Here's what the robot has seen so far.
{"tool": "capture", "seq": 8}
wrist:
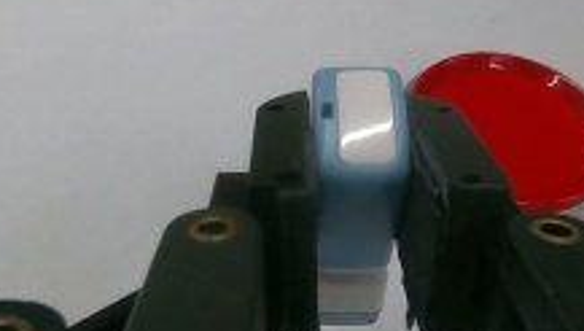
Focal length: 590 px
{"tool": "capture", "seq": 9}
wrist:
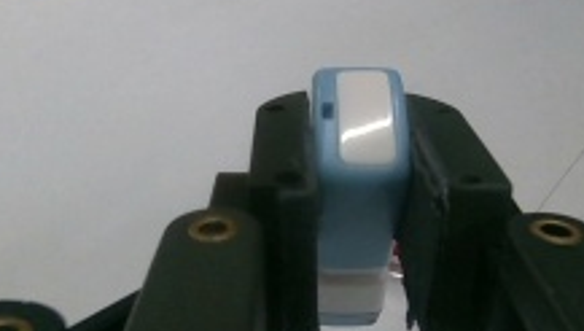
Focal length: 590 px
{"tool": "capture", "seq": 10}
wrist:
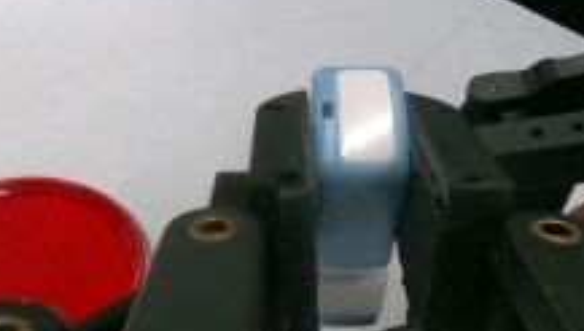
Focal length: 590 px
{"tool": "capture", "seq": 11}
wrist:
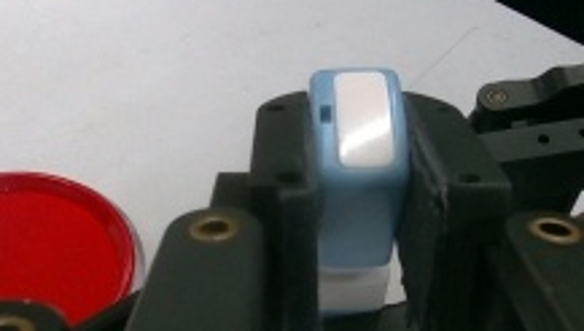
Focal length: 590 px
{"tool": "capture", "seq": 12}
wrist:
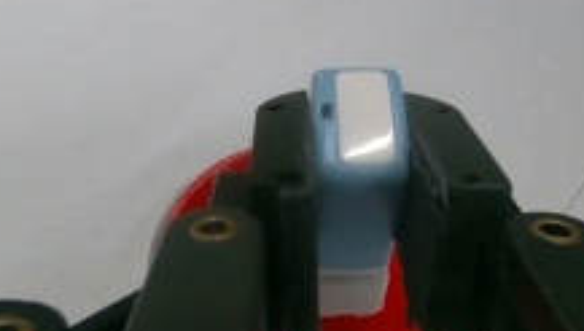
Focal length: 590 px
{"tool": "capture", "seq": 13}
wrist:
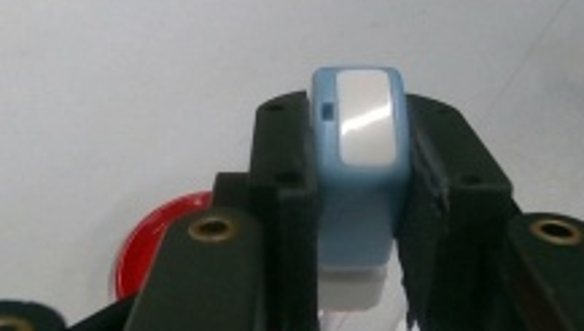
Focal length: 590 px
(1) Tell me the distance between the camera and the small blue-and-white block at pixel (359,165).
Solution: ~0.097 m
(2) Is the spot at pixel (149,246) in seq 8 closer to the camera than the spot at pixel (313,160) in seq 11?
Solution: No
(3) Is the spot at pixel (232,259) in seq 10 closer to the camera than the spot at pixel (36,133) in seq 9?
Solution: Yes
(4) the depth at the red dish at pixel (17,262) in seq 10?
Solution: ~0.191 m
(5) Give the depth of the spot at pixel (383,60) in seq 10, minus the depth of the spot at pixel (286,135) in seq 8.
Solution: 0.252 m
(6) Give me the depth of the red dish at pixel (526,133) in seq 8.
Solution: ~0.206 m
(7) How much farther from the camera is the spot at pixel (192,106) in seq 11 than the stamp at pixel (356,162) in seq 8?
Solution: 0.180 m
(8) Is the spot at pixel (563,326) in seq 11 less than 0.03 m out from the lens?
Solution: No
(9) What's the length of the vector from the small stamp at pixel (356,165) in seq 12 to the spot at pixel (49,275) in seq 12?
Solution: ~0.094 m
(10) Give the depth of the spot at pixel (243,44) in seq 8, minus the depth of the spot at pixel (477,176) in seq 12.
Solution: 0.163 m
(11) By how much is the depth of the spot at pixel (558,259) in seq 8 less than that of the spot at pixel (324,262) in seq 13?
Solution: 0.039 m
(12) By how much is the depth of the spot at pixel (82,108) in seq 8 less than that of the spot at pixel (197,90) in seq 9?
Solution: 0.064 m
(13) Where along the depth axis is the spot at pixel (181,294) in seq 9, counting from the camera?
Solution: ~0.066 m
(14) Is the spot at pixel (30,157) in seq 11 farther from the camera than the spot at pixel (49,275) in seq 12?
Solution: Yes
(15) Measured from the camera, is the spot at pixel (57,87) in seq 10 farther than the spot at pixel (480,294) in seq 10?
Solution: Yes
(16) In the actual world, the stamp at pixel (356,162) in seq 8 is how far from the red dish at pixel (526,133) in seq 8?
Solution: ~0.130 m
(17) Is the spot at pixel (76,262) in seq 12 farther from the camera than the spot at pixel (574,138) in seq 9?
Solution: No
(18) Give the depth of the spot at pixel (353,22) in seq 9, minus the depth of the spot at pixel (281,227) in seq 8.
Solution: 0.254 m
